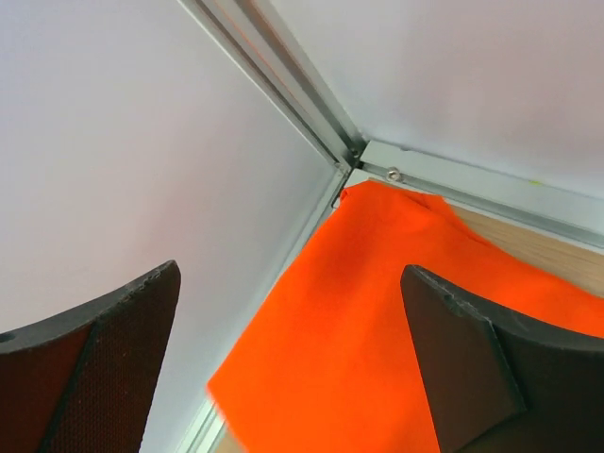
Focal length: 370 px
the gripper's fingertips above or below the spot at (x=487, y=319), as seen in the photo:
Above.
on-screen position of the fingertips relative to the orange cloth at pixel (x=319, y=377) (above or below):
Above.
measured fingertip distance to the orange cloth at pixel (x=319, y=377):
12 cm.
